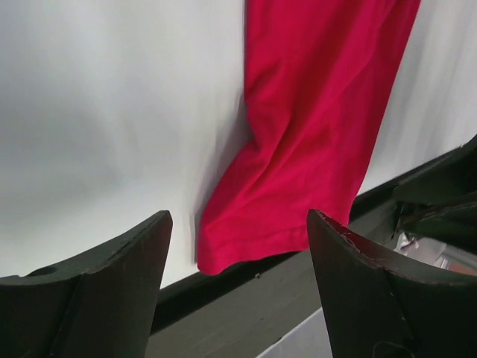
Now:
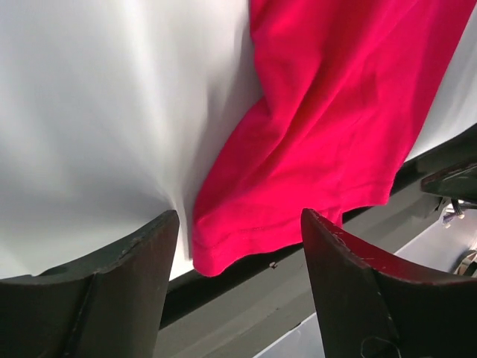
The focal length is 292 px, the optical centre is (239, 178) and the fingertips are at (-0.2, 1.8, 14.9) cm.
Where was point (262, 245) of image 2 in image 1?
[251, 253]
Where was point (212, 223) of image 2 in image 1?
[214, 230]
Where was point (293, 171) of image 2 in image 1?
[274, 194]
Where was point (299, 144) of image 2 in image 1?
[277, 173]
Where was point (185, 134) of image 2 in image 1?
[199, 162]
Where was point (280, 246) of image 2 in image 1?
[264, 255]
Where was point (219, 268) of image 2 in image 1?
[218, 268]
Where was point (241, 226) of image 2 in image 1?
[235, 235]
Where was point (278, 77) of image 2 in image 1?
[262, 127]
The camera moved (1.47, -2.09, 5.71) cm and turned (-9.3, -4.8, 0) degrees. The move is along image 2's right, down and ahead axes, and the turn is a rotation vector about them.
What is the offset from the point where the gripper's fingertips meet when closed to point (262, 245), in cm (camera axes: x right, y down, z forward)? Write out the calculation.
In image 1: (251, 253)
Lens distortion: small
Without the rotation = (251, 253) rotated by (9.3, 4.8, 0) degrees = (275, 204)
Shift in y = 204 - 245 = -41 px
Pixels from centre = 204 - 178 = 26 px
Depth = (focal length * move down - pixels from centre * move ahead) / shift = (292 * (-2.09) - 26 * 5.71) / (-41) = (-610.28 - 148.46) / (-41) = -758.74 / (-41) = 18.5 cm
Right of the camera = (x - centre x) * depth / focal length = (262 - 239) * 18.5 / 292 = 1.5 cm
Down from the camera = (y - centre y) * depth / focal length = (245 - 178) * 18.5 / 292 = 4.2 cm
Offset = (right, down, depth) - fingertips = (1.5, 4.2, 18.5) - (-0.2, 1.8, 14.9) = (1.7, 2.4, 3.6) cm
Is that point where the fingertips would close? no
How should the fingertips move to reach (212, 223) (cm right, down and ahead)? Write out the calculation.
In image 1: (214, 230)
Lens distortion: small
Without the rotation = (214, 230) rotated by (9.3, 4.8, 0) degrees = (239, 182)
Shift in y = 182 - 223 = -41 px
Pixels from centre = 182 - 178 = 4 px
Depth = (focal length * move down - pixels from centre * move ahead) / shift = (292 * (-2.09) - 4 * 5.71) / (-41) = (-610.28 - 22.84) / (-41) = -633.12 / (-41) = 15.4 cm
Right of the camera = (x - centre x) * depth / focal length = (212 - 239) * 15.4 / 292 = -1.4 cm
Down from the camera = (y - centre y) * depth / focal length = (223 - 178) * 15.4 / 292 = 2.4 cm
Offset = (right, down, depth) - fingertips = (-1.4, 2.4, 15.4) - (-0.2, 1.8, 14.9) = (-1.2, 0.6, 0.5) cm
Is that point where the fingertips would close? yes
